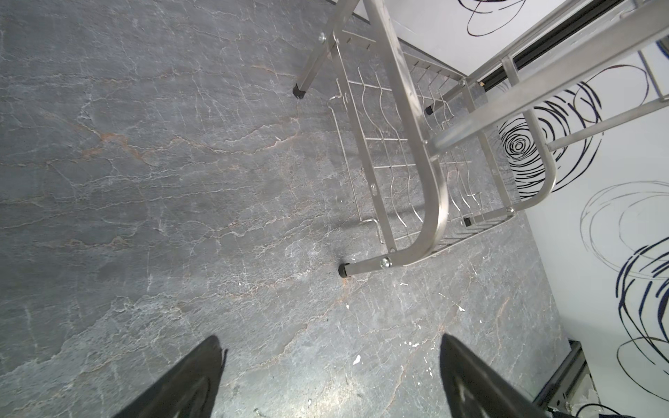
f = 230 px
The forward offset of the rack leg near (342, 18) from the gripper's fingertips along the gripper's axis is 8.7 inches.
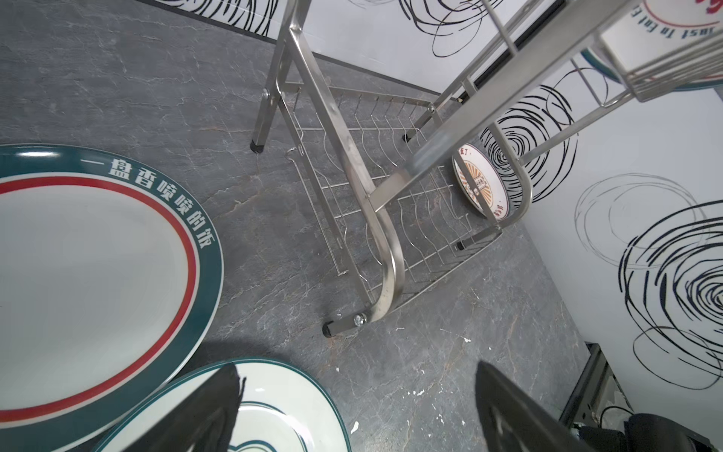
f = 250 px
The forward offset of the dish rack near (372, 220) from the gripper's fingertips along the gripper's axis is 3.9 inches.
